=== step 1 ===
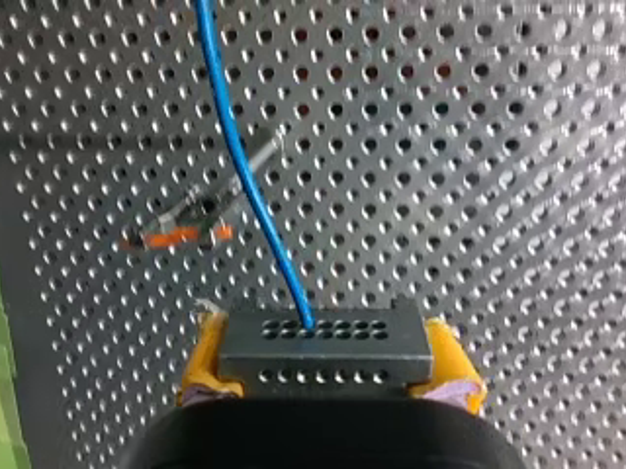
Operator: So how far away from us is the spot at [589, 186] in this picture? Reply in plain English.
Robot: From where the picture was taken, the spot at [589, 186] is about 33.9 centimeters away.
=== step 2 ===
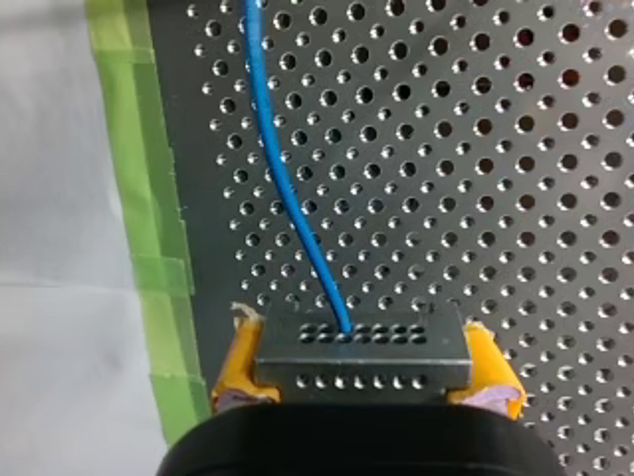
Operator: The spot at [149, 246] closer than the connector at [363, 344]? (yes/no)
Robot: no
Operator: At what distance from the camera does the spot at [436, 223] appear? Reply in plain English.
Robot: The depth of the spot at [436, 223] is 32.3 centimeters.
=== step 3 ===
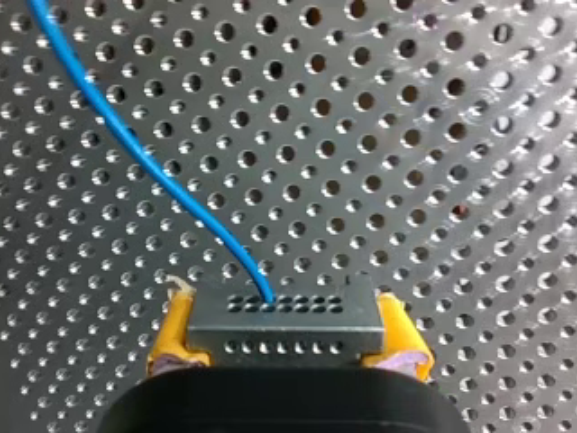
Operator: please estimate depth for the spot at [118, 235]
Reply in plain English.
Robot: As far as I can tell, the spot at [118, 235] is 29.6 centimeters from the camera.
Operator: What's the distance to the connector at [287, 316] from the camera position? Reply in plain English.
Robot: The connector at [287, 316] sits 11.0 centimeters from the camera.
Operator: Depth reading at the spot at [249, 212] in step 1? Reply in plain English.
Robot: The spot at [249, 212] in step 1 sits 37.5 centimeters from the camera.
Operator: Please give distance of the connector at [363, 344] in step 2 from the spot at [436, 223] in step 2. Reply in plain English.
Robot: The Euclidean distance from the connector at [363, 344] in step 2 to the spot at [436, 223] in step 2 measures 22.1 centimeters.
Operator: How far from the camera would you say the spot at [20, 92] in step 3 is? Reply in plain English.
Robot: In camera coordinates, the spot at [20, 92] in step 3 has a depth of 27.9 centimeters.
